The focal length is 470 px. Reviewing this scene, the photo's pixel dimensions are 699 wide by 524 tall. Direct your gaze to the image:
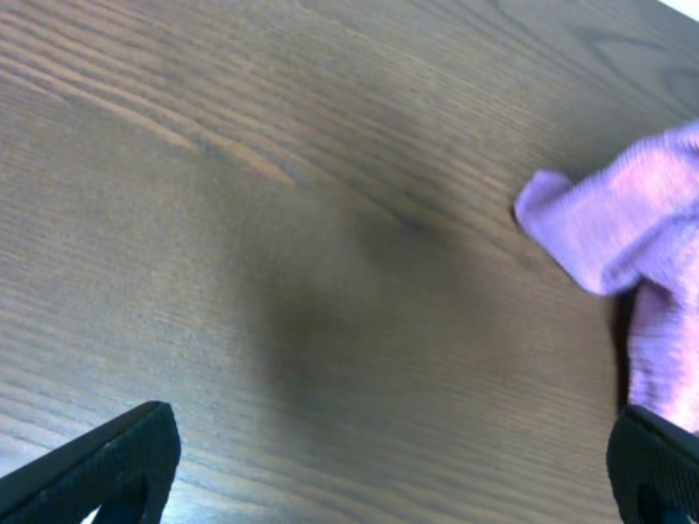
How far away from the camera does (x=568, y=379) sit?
0.309m

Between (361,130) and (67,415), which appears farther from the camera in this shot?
(361,130)

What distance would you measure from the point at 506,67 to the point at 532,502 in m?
0.324

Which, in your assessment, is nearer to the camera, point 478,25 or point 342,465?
point 342,465

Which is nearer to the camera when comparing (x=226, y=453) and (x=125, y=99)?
(x=226, y=453)

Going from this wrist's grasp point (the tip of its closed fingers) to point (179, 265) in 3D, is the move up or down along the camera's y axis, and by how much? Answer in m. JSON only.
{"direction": "up", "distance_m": 0.032}

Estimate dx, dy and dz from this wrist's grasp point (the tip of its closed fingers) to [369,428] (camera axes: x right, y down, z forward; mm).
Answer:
(4, 61, 174)

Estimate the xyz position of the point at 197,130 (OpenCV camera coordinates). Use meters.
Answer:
(-0.093, -0.081, 0.299)

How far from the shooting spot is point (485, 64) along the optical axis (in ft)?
1.228

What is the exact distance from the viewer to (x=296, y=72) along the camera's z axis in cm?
32.9

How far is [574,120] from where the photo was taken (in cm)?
38.1

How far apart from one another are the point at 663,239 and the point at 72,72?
0.385m

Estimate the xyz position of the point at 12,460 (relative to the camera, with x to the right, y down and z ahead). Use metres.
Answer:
(-0.154, 0.091, 0.229)

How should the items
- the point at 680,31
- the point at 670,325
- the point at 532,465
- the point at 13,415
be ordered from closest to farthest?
1. the point at 13,415
2. the point at 532,465
3. the point at 670,325
4. the point at 680,31

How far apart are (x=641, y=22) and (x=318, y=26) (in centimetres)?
33.5

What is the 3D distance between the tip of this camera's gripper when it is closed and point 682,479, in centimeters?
5.2

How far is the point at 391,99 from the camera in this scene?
34.1cm

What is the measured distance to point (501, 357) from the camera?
0.302m

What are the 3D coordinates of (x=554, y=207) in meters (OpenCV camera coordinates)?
(0.146, -0.039, 0.325)

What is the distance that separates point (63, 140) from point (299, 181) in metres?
0.133

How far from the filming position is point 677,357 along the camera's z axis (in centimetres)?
31.1

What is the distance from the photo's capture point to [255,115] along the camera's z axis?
311 mm

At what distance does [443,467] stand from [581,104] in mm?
317

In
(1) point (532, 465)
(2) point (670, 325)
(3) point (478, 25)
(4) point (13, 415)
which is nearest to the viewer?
(4) point (13, 415)

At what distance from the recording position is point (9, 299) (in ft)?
0.815

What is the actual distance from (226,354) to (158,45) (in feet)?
0.658

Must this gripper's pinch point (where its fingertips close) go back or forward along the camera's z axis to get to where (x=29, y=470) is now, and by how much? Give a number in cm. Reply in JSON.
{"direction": "back", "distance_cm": 2.6}
